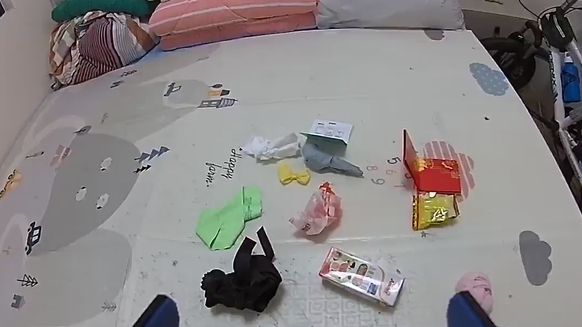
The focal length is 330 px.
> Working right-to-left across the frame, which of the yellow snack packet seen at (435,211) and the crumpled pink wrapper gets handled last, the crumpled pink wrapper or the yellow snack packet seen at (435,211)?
the crumpled pink wrapper
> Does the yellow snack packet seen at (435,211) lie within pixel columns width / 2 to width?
yes
